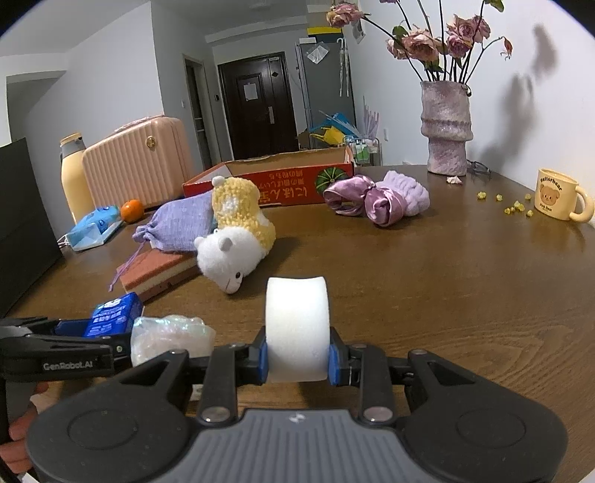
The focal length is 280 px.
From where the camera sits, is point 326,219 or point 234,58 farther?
point 234,58

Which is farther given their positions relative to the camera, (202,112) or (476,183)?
(202,112)

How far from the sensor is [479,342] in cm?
17.9

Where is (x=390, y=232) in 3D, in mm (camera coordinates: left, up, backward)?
(-124, 48, -357)

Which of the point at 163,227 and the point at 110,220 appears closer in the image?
the point at 163,227

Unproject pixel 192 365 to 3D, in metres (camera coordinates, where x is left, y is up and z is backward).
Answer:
(0.039, -0.036, -0.091)

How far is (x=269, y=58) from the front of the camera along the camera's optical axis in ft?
12.205

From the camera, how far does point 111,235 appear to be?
1.813 feet

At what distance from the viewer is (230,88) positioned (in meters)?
3.993

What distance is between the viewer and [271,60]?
3.746m

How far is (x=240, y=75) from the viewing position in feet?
12.703

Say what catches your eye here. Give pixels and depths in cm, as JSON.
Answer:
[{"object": "white round foam sponge", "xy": [297, 327], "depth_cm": 11.6}]

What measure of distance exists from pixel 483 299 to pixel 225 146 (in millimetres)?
4722

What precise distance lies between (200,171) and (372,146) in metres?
2.391

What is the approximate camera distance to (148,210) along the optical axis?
67.5 centimetres

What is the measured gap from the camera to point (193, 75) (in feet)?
10.636

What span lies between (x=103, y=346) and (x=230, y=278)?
14.4 centimetres

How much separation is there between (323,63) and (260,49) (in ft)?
6.852
